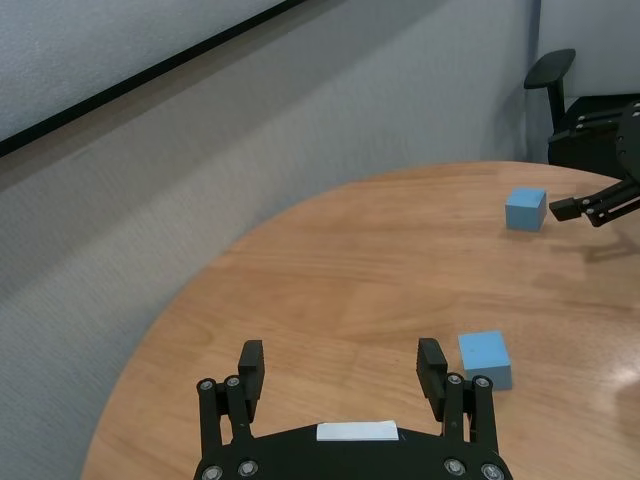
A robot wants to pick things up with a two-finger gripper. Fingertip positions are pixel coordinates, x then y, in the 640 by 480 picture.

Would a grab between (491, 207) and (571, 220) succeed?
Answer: Yes

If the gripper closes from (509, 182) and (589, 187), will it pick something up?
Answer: No

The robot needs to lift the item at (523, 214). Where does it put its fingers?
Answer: [[500, 212], [555, 219]]

